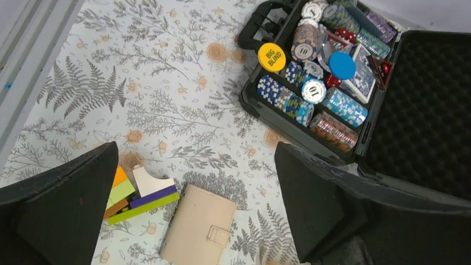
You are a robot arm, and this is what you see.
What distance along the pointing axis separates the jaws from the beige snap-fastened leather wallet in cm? 3 centimetres.
